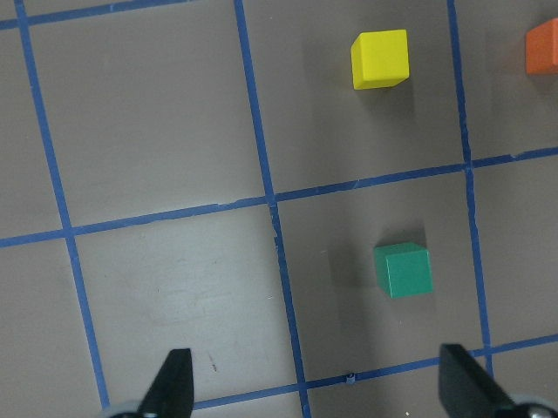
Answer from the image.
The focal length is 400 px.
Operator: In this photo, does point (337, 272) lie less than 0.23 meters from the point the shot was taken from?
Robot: no
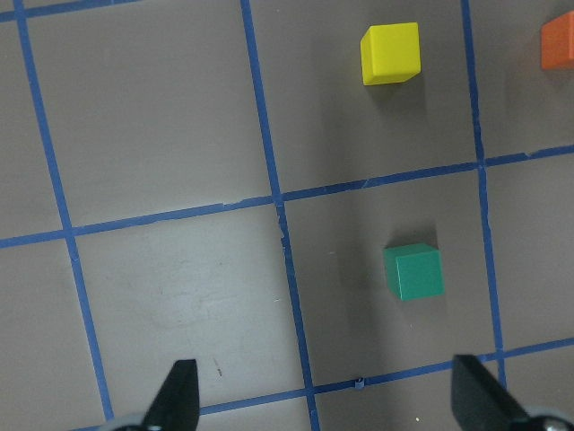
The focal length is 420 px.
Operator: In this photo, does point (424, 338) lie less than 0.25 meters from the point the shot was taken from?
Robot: no
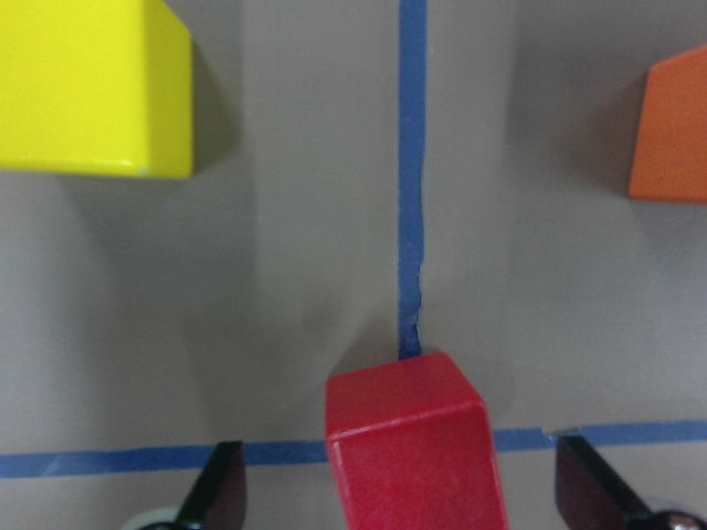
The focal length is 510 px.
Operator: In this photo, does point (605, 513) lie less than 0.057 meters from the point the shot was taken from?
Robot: no
